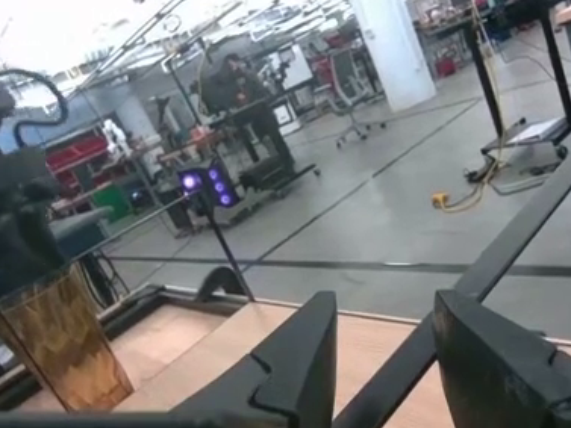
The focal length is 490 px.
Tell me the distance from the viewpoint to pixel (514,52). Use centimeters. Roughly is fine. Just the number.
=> 365
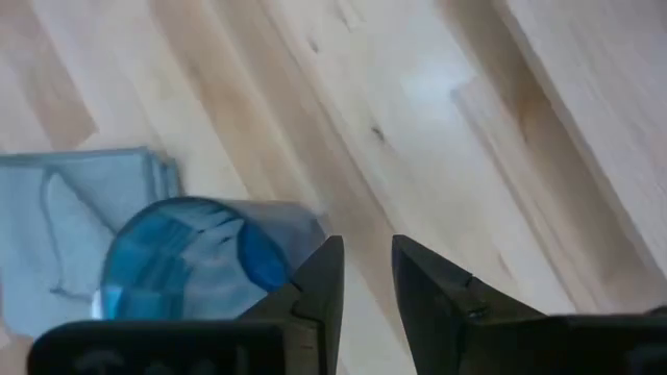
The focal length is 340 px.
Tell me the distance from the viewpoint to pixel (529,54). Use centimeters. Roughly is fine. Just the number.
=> 19
